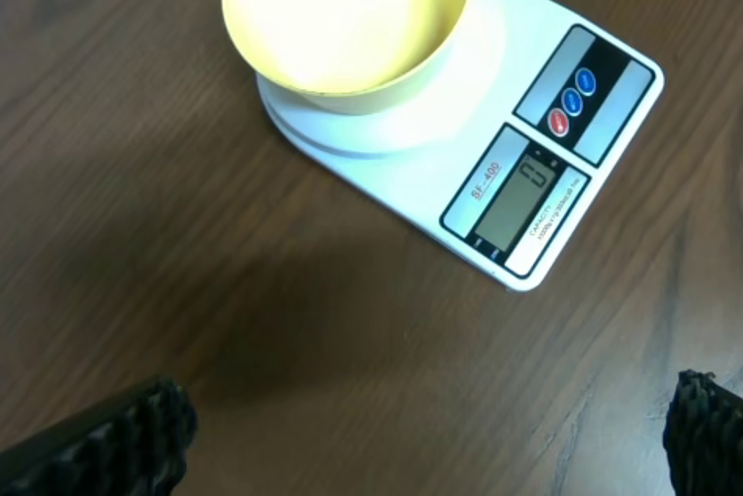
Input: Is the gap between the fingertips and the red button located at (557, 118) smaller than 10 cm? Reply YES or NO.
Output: NO
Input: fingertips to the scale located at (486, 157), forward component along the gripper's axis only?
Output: Approx. 19.2 cm.
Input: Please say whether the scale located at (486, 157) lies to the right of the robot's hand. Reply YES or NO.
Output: YES
